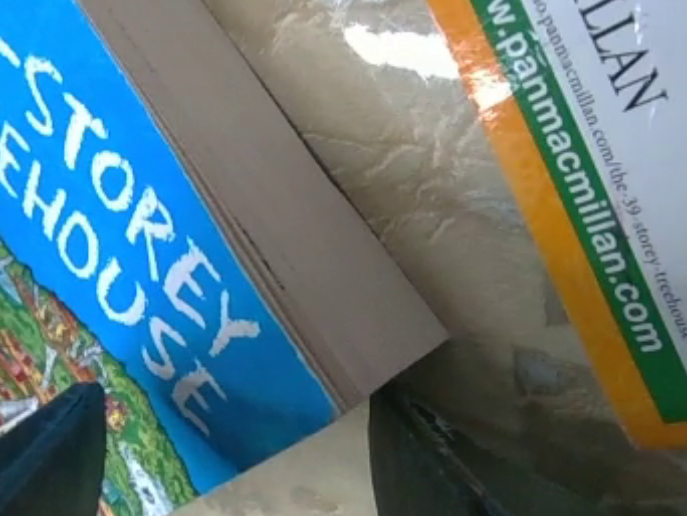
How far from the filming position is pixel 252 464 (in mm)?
135

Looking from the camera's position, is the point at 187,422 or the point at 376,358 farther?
the point at 187,422

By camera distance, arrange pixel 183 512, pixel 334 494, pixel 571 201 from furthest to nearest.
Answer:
pixel 183 512
pixel 334 494
pixel 571 201

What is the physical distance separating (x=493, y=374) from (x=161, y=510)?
0.08 m

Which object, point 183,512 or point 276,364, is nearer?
point 276,364

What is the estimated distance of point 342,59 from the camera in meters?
0.13

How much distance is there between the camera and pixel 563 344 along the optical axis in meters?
0.12

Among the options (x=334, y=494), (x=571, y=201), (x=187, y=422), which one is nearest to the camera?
(x=571, y=201)

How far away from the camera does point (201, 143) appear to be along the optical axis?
12.4 centimetres

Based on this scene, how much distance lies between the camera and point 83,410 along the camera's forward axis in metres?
0.12

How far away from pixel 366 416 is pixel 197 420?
3.4 cm

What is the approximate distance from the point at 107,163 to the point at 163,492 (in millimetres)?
71

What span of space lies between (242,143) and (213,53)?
0.02 metres

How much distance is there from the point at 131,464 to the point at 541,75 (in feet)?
0.40

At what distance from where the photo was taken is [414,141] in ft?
0.41

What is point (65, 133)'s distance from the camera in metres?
0.14

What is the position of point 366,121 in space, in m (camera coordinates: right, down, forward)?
(0.003, -0.022, 0.130)

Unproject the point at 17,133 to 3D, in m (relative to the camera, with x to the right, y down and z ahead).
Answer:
(-0.064, -0.025, 0.149)

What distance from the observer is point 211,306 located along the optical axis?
0.419ft

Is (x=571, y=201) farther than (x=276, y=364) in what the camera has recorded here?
No

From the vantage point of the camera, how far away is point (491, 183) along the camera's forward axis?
121 millimetres

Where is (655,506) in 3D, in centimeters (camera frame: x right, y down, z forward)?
(4.7, 3.8, 12.5)
